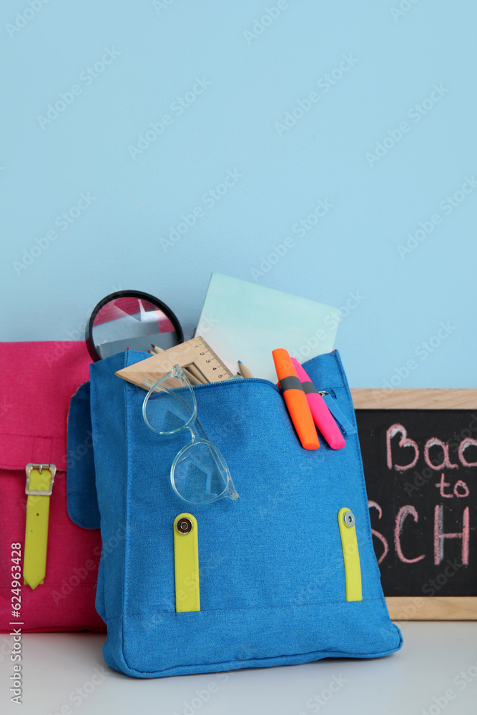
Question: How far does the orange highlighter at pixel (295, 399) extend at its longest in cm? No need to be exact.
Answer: 11

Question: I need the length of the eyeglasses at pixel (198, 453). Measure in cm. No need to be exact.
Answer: 13

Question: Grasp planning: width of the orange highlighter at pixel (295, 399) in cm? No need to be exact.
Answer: 2

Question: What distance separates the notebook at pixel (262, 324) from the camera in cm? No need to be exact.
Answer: 94

